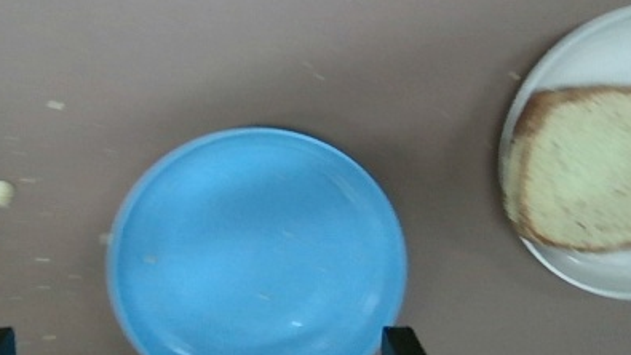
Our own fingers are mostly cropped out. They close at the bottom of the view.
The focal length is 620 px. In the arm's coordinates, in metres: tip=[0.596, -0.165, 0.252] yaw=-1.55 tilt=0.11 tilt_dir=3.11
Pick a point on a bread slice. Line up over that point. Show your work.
Bread slice: at (606, 162)
Spot straight below the gripper: (226, 119)
Error right in the image: about 0.245 m
Error up in the image: about -0.025 m
Image right, in the arm's axes = (cos(yaw), sin(yaw)) = (cos(-1.55), sin(-1.55)) = (0.021, -1.000)
Image up, in the arm's axes = (-sin(yaw), cos(yaw)) = (1.000, 0.021)
Move = error right * image right + error up * image up = 0.245 * (0.021, -1.000) + (-0.025) * (1.000, 0.021) = (-0.020, -0.246) m
New position = tip + move = (0.596, -0.165) + (-0.020, -0.246) = (0.576, -0.411) m
Distance to move = sqrt((-0.020)^2 + (-0.246)^2) = 0.247 m
Lined up before moving (within 0.02 m)? 0.247 >= 0.02, so no
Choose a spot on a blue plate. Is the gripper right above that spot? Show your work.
Blue plate: at (257, 251)
Spot straight below the gripper: (226, 119)
Error right in the image: about 0.019 m
Error up in the image: about -0.092 m
Image right, in the arm's axes = (cos(yaw), sin(yaw)) = (cos(-1.55), sin(-1.55)) = (0.021, -1.000)
Image up, in the arm's axes = (-sin(yaw), cos(yaw)) = (1.000, 0.021)
Move = error right * image right + error up * image up = 0.019 * (0.021, -1.000) + (-0.092) * (1.000, 0.021) = (-0.092, -0.021) m
New position = tip + move = (0.596, -0.165) + (-0.092, -0.021) = (0.504, -0.186) m
Distance to move = sqrt((-0.092)^2 + (-0.021)^2) = 0.094 m
Lined up (within 0.02 m)? 0.094 >= 0.02, so no
